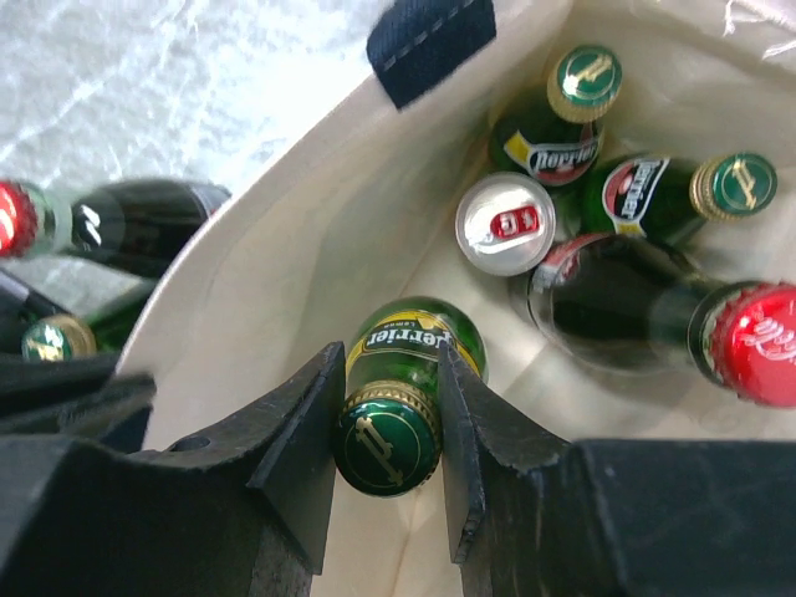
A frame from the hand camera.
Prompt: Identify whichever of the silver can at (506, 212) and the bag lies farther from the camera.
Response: the silver can

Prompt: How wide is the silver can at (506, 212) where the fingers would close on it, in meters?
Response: 0.051 m

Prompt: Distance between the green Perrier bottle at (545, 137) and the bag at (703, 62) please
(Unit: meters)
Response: 0.073 m

